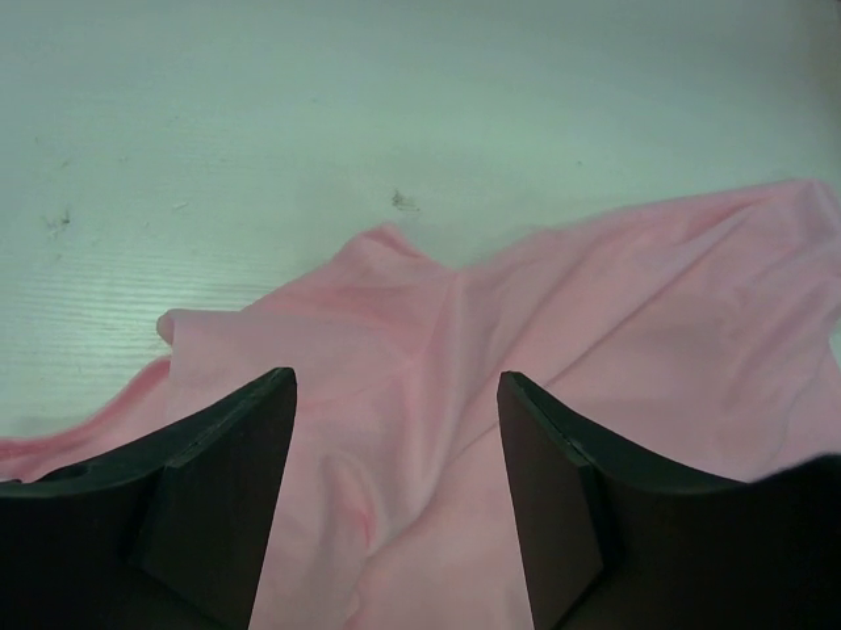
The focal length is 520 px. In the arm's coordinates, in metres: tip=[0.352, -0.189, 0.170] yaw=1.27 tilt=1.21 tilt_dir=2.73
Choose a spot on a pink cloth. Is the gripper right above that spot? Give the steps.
Pink cloth: at (676, 320)
Going straight down, the gripper lands at: (332, 431)
Error right in the image ≈ 0.236 m
Error up in the image ≈ 0.085 m
Image right, in the arm's axes = (cos(yaw), sin(yaw)) = (cos(1.27), sin(1.27)) = (0.296, 0.955)
Image up, in the arm's axes = (-sin(yaw), cos(yaw)) = (-0.955, 0.296)
Move = error right × image right + error up × image up = 0.236 × (0.296, 0.955) + 0.085 × (-0.955, 0.296) = (-0.011, 0.251) m
Target = tip + move = (0.352, -0.189) + (-0.011, 0.251) = (0.341, 0.062) m
Distance to move = √((-0.011)² + 0.251²) = 0.251 m
Lined up (within 0.02 m)? 0.251 ≥ 0.02, so no
